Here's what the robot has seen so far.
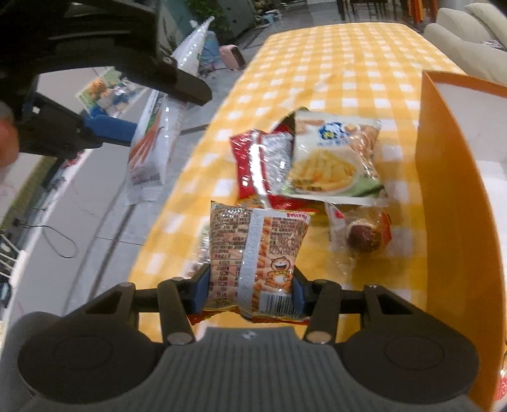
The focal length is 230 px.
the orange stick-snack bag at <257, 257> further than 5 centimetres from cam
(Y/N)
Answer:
Y.
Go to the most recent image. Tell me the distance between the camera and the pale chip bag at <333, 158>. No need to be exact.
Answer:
About 21 centimetres.
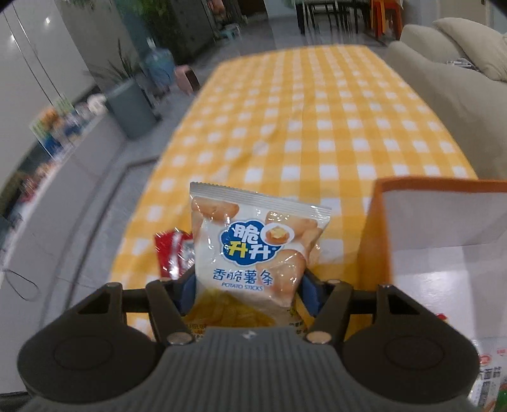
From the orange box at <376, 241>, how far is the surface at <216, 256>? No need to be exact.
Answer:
About 11 centimetres.
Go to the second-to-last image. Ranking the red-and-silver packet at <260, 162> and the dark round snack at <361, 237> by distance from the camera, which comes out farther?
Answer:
The red-and-silver packet.
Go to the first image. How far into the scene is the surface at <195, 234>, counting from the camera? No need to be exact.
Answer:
About 28 centimetres.
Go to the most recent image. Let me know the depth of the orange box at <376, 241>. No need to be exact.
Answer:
About 15 centimetres.
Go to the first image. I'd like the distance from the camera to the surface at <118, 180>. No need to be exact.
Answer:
About 124 centimetres.
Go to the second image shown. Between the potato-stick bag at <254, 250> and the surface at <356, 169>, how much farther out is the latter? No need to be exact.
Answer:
About 19 centimetres.
